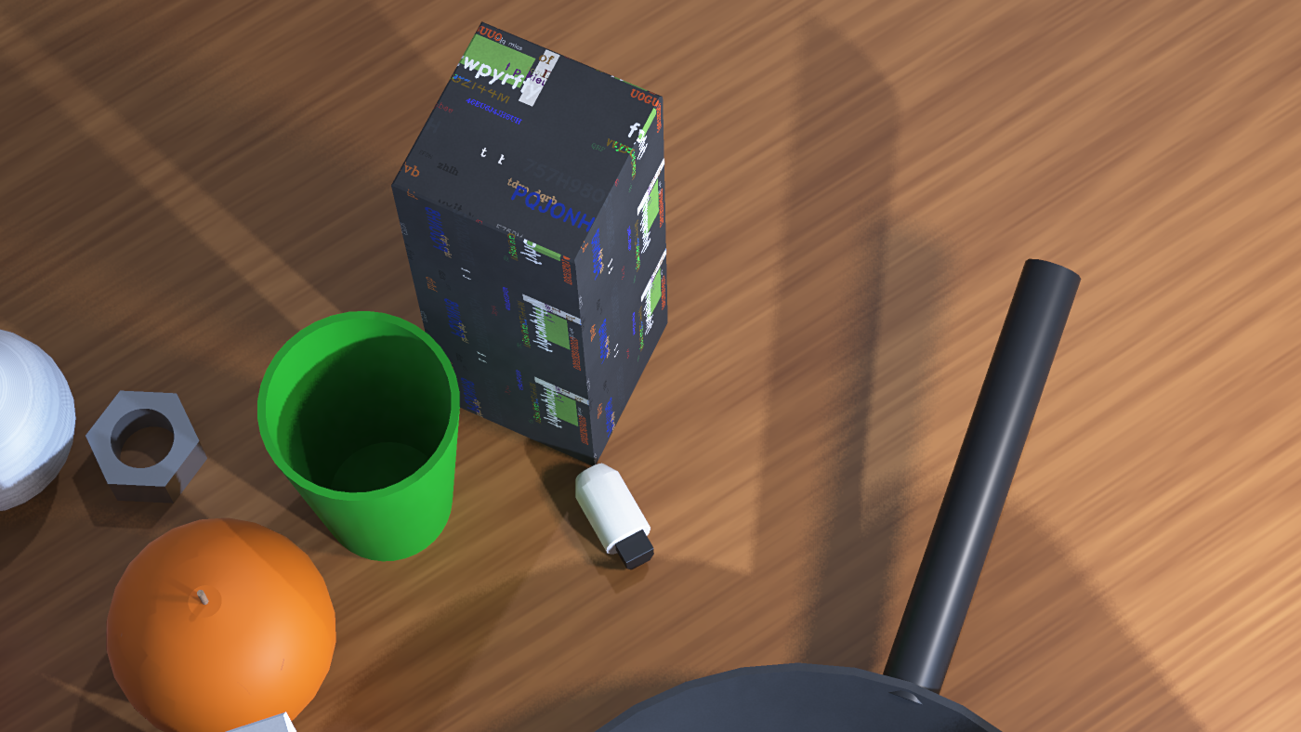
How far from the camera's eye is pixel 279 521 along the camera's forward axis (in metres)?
1.12

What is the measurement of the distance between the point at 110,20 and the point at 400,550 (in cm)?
27.2

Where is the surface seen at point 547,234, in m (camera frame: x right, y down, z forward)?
(-0.034, -0.043, 0.944)

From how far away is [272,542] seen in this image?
1.05 m

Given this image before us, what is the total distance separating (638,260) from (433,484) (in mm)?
110

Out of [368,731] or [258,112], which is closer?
[368,731]

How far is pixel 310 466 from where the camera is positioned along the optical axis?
109.1cm

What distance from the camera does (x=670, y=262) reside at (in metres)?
1.16

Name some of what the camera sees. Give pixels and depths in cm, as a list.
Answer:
- box (539, 238): 94.3 cm
- nut (132, 420): 112.4 cm

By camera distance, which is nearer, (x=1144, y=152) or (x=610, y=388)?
(x=610, y=388)

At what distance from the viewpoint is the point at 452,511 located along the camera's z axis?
3.678ft

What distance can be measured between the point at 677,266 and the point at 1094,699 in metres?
0.24

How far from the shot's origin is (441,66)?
3.912 ft

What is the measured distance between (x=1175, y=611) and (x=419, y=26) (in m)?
0.39

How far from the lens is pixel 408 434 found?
1.12m

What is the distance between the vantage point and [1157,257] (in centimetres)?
115.6

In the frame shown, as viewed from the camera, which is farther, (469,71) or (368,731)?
(368,731)

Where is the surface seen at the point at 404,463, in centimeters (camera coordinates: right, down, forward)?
(-9.6, 3.8, 112.4)
